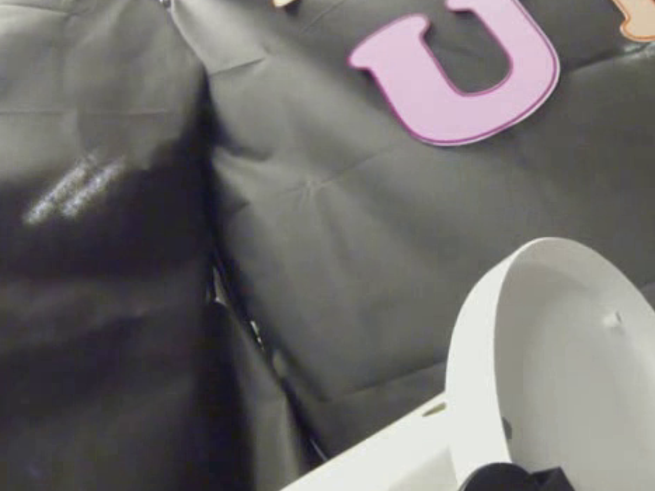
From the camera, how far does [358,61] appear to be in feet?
2.484

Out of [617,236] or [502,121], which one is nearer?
[617,236]

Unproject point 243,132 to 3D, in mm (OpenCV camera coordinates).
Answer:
(-174, -248, 857)

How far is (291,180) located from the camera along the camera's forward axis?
812 mm

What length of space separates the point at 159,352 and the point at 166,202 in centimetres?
27.1

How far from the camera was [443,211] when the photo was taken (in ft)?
2.210

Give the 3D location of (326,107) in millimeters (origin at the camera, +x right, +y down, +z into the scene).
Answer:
(-19, -280, 792)

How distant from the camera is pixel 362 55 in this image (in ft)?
2.468

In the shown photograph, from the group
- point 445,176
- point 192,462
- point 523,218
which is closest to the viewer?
point 192,462

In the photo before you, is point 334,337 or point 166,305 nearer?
point 166,305

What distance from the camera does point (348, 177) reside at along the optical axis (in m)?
0.761

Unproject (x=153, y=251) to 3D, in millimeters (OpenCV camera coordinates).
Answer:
(-268, -2, 669)

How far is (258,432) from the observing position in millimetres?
656

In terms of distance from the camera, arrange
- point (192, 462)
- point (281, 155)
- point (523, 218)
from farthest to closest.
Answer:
point (281, 155) > point (523, 218) > point (192, 462)

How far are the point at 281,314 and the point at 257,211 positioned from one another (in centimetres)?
21.3

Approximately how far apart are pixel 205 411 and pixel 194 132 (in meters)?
0.548

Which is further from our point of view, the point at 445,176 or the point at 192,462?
the point at 445,176

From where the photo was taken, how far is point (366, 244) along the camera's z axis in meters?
0.732

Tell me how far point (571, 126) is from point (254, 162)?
0.544 metres

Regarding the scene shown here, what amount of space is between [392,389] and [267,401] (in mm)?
209

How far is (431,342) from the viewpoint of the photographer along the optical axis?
659 mm

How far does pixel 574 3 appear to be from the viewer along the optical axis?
54.6 cm

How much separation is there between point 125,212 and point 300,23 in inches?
20.43
